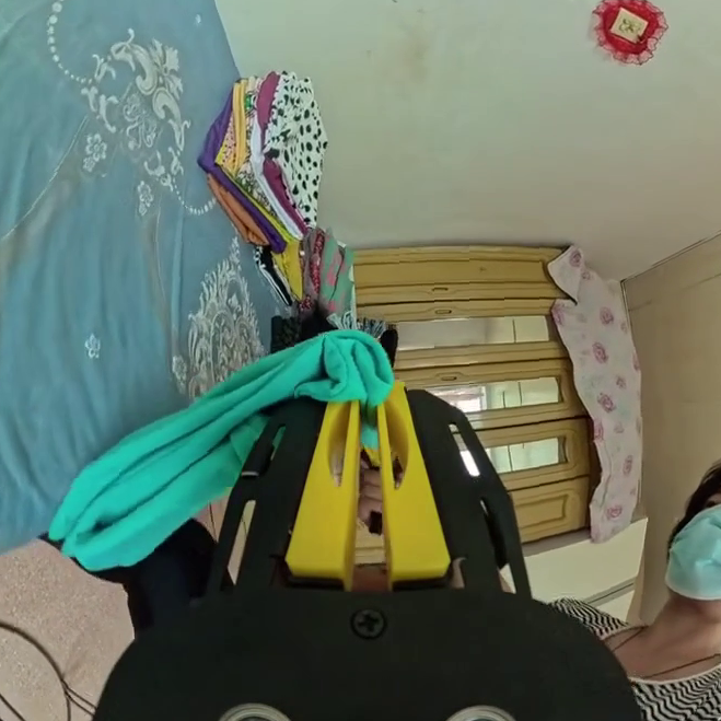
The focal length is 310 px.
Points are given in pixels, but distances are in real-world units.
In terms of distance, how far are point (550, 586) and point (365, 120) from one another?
109.83 inches

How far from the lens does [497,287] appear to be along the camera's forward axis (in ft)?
6.081

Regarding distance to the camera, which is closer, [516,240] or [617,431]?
[617,431]

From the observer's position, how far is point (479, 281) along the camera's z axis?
1.862 meters

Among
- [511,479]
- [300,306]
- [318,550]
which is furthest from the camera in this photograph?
[511,479]

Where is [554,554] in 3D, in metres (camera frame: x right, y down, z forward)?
(1.281, 1.246, 1.514)

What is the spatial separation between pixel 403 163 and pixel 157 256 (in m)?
1.184

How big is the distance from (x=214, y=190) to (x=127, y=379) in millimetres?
495

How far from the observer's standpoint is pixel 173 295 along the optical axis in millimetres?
469

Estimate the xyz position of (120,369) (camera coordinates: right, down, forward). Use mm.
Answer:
(-309, 4, 327)

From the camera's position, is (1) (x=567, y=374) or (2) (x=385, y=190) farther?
(1) (x=567, y=374)

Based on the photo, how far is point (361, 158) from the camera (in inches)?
46.24

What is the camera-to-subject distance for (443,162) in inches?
47.71

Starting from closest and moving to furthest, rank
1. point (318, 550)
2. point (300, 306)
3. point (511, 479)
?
point (318, 550)
point (300, 306)
point (511, 479)

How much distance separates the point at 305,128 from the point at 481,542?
0.999m

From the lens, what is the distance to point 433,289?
185.7 centimetres

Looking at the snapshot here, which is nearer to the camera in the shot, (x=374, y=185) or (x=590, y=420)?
(x=374, y=185)

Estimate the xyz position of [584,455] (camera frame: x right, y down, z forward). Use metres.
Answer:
(1.545, 0.622, 1.703)

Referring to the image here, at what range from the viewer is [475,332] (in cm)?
186.0

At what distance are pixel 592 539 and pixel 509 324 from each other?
161.1 centimetres

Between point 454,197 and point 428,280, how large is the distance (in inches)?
21.51

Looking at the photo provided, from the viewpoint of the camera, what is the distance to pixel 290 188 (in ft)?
2.229

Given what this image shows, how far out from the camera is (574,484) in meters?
1.673
